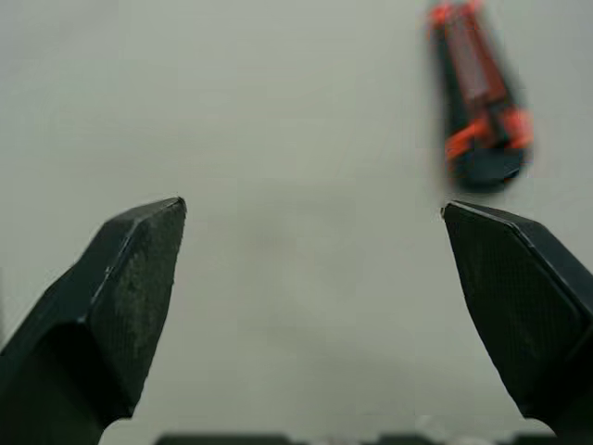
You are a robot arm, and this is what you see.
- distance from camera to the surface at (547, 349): 6.2 centimetres
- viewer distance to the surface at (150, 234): 7.3 centimetres
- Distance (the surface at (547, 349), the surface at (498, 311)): 1.3 centimetres
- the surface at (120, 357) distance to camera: 6.2 centimetres
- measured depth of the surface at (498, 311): 7.4 centimetres
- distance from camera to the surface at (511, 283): 7.0 centimetres
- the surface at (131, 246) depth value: 6.5 centimetres
